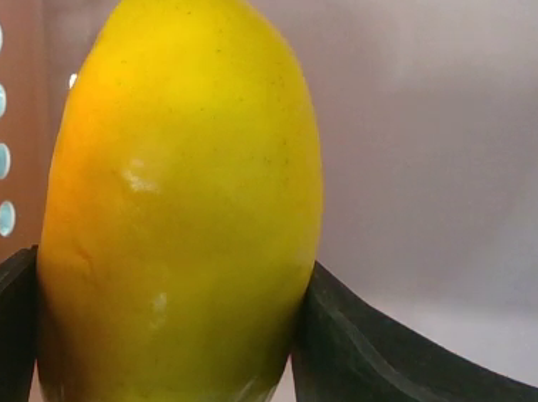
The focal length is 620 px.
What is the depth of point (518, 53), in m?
0.14
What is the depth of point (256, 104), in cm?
9.8
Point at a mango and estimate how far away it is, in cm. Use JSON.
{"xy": [180, 233], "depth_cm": 9.8}
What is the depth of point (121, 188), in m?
0.10
